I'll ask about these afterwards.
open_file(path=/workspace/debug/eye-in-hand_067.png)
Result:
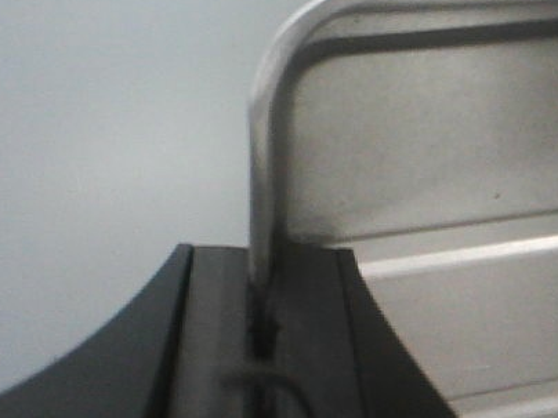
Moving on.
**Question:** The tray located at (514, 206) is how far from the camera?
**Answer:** Estimated at 164 millimetres.

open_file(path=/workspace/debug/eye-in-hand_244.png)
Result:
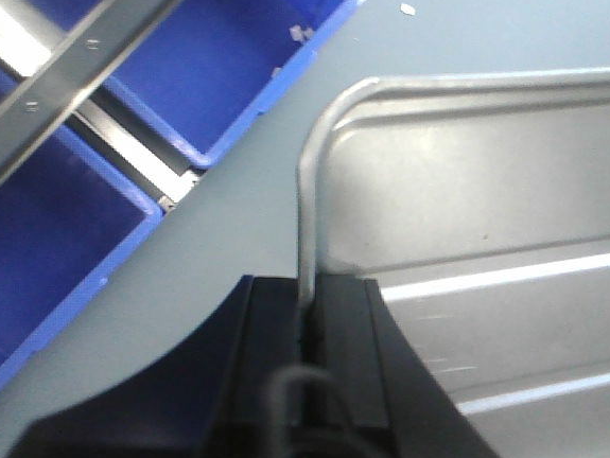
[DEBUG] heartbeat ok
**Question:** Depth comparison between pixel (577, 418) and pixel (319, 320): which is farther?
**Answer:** Pixel (577, 418) is the farther one.

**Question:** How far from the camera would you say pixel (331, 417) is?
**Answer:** Estimated at 79 millimetres.

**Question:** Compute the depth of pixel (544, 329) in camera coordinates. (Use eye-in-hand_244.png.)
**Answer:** Somewhere near 196 millimetres.

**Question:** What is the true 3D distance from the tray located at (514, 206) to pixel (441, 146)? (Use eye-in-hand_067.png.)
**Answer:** Just about 27 millimetres.

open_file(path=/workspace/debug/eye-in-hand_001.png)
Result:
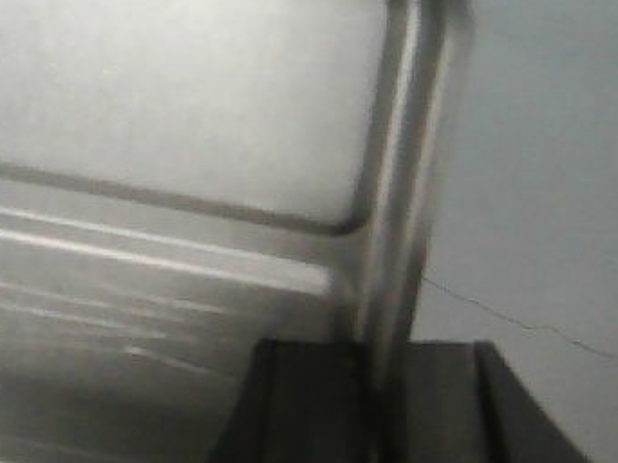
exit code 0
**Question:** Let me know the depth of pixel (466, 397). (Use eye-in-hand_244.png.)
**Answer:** Depth: 190 millimetres.

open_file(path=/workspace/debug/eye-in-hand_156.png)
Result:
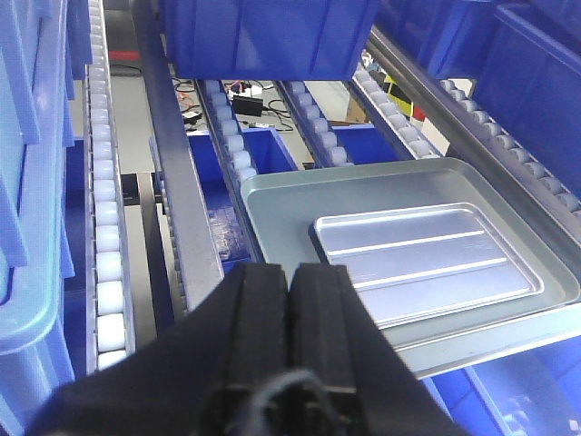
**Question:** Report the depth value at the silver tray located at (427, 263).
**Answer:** Maybe 480 millimetres.

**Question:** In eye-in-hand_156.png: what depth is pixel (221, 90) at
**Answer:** Estimated at 698 millimetres.

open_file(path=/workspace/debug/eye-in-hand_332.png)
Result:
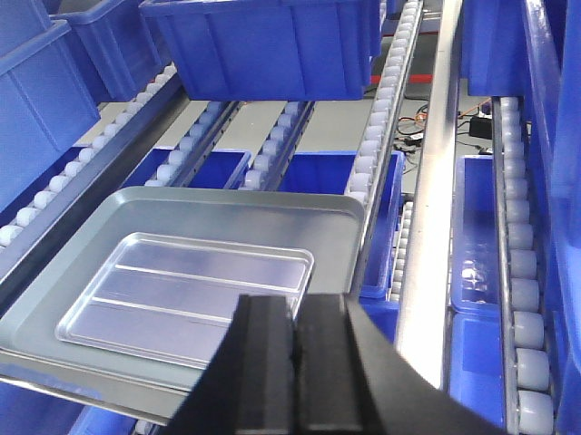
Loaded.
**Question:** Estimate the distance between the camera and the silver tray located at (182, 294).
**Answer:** I'd estimate 461 millimetres.

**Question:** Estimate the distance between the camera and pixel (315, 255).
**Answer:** The depth is 475 millimetres.

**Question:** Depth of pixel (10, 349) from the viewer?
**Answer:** 433 millimetres, roughly.

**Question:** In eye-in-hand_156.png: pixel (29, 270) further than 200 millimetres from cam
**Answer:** Yes

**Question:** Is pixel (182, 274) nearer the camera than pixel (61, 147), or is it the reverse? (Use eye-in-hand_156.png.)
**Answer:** pixel (61, 147)

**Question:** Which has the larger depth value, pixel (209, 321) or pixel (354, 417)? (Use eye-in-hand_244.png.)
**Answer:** pixel (209, 321)

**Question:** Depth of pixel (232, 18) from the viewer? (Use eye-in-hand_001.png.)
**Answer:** Somewhere near 114 millimetres.

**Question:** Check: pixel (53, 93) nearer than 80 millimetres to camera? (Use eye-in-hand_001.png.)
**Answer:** No

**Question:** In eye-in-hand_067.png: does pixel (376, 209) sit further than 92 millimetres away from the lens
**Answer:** Yes

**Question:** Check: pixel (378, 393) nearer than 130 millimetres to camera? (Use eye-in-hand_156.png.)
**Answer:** Yes

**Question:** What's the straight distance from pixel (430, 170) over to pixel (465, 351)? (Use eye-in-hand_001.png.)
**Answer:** Roughly 24 millimetres in a straight line.

